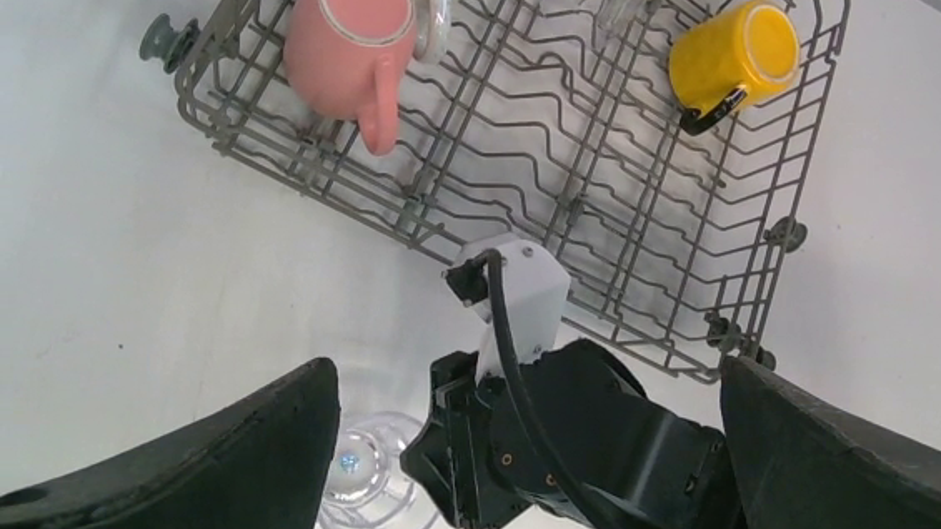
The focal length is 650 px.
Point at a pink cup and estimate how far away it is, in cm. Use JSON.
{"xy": [350, 45], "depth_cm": 38.2}
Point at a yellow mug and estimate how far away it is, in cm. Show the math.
Location: (738, 59)
Endpoints: (708, 20), (751, 103)
Span in the image = sqrt((751 - 708)^2 + (103 - 20)^2) = 93 px
Actual span: about 8.2 cm
Distance = focal length * actual span / span in the image = 650 * 8.2 / 93 = 57.3 cm
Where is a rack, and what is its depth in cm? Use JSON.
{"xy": [538, 133], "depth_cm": 55.6}
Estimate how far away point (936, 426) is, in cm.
75.8
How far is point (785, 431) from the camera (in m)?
0.111
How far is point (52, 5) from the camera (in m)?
0.413
